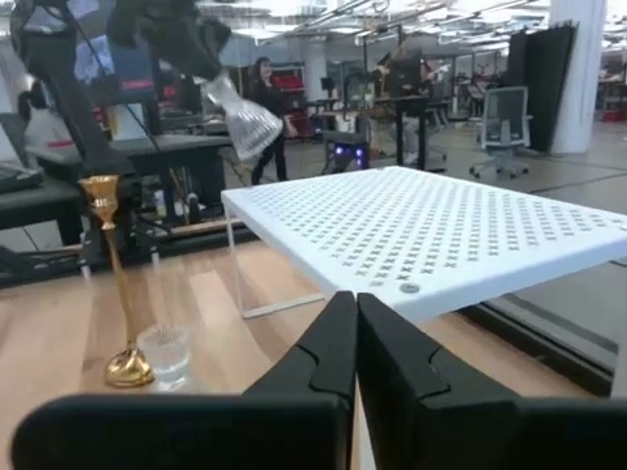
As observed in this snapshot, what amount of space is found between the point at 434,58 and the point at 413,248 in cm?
509.7

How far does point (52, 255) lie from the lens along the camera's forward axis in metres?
0.71

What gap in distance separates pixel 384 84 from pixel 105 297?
4059 mm

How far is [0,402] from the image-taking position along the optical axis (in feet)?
1.25

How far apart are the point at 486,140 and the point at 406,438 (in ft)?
16.77

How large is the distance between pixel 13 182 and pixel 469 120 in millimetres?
4898

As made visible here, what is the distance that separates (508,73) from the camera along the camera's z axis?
4.99 meters

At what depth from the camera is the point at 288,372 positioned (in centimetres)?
6.3

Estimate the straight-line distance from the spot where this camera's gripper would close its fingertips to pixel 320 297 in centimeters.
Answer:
43.5

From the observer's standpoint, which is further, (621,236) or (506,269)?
(621,236)

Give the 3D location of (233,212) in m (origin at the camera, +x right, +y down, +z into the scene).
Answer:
(-0.079, -0.023, 0.421)

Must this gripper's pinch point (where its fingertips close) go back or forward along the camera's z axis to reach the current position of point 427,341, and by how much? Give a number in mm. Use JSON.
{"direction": "back", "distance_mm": 35}

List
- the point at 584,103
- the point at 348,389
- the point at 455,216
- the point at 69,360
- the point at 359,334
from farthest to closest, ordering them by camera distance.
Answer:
1. the point at 584,103
2. the point at 69,360
3. the point at 455,216
4. the point at 359,334
5. the point at 348,389

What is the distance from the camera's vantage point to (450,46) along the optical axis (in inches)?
188.49

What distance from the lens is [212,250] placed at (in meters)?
0.74

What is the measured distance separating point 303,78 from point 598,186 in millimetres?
2959

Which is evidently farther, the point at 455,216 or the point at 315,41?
the point at 315,41

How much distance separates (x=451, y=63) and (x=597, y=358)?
510.3cm

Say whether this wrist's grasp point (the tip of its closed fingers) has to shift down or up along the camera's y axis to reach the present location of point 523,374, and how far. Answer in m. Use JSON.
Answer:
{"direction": "down", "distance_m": 0.107}

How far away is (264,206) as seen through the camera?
0.39 meters

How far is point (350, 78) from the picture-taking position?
176.15 inches

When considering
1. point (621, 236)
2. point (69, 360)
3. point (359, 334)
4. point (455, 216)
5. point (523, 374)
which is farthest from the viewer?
point (69, 360)

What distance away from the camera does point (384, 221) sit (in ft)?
1.06

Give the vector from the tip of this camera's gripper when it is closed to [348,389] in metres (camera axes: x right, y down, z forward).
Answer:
(-0.006, 0.003, -0.049)

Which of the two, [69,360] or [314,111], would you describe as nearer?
[69,360]

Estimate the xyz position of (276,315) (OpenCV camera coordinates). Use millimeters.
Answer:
(-44, 95, 502)

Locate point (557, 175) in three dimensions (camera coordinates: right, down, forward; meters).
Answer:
(2.427, -0.592, 4.198)
